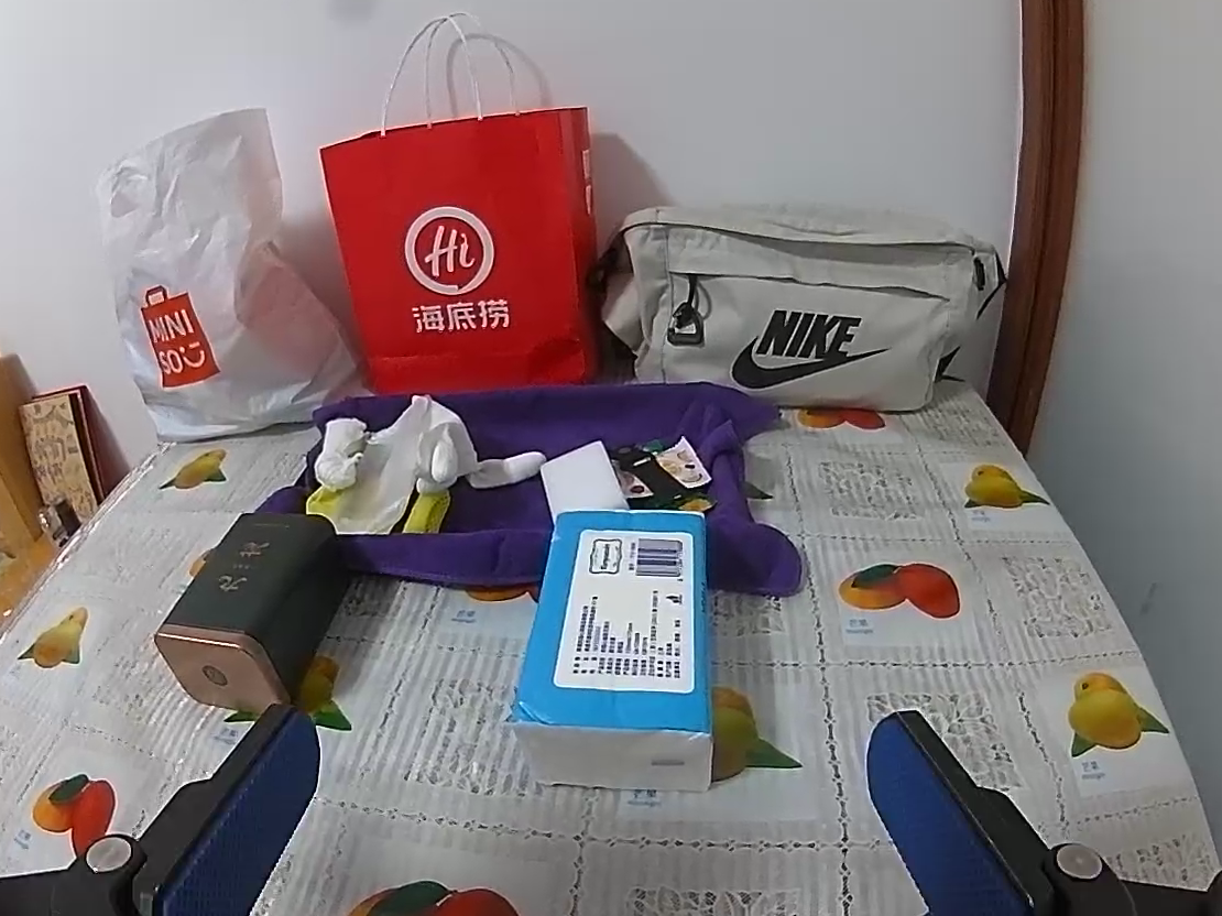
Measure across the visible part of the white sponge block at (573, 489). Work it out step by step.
Real span: about 5.0 cm
Edges: (547, 501), (614, 473)
Span in the image = sqrt((614 - 547)^2 + (501 - 473)^2) = 73 px
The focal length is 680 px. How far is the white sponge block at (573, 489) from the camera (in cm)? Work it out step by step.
Depth = focal length * real span / span in the image = 680 * 5.0 / 73 = 46.6 cm
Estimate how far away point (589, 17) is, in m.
0.534
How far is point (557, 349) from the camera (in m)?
0.622
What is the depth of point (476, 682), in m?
0.384
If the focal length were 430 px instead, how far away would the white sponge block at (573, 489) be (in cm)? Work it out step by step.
Depth = focal length * real span / span in the image = 430 * 5.0 / 73 = 29.5 cm
